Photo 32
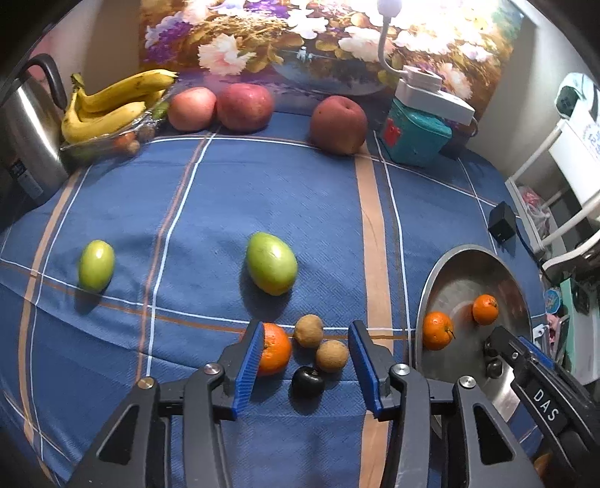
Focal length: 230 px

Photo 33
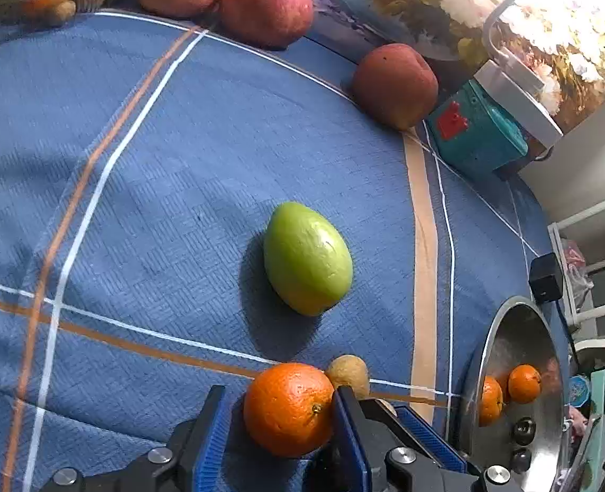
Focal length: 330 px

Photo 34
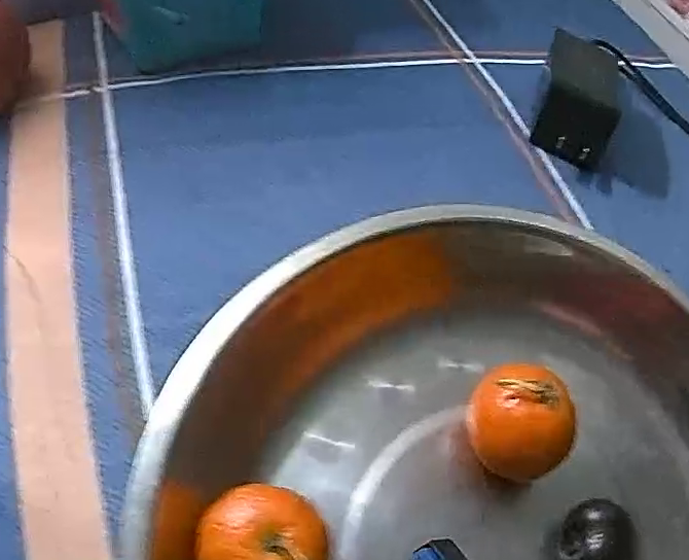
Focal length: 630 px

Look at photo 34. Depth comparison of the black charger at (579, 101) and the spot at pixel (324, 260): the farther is the black charger at (579, 101).
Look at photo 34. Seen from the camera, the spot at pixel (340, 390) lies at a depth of 20.8 centimeters.
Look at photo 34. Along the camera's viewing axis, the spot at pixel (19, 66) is 26.1 centimeters out.
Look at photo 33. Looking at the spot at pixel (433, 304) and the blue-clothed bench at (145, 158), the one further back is the spot at pixel (433, 304).
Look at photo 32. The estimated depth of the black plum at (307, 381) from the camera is 15.4 centimeters.
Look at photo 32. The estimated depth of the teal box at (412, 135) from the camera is 24.8 centimeters.
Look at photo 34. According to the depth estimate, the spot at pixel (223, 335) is 17.7 centimeters from the camera.
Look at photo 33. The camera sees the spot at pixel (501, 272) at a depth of 29.8 centimeters.
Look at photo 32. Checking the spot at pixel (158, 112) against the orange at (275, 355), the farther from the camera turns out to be the spot at pixel (158, 112).
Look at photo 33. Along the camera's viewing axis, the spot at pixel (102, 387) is 10.0 centimeters out.
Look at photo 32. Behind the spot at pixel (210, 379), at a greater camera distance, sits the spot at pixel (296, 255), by 13.8 centimeters.
